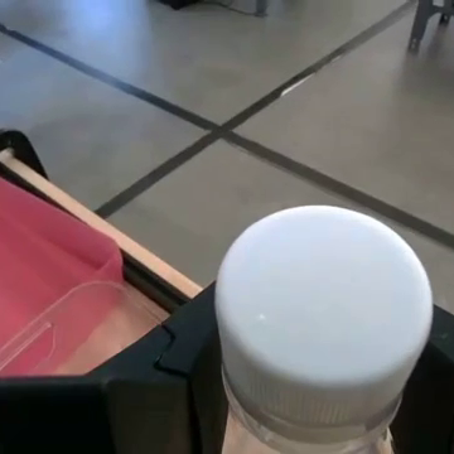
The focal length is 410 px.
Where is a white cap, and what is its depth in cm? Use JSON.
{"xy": [324, 295], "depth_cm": 5.8}
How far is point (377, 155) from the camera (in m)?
1.98
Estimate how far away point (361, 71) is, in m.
2.56
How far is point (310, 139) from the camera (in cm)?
207.0
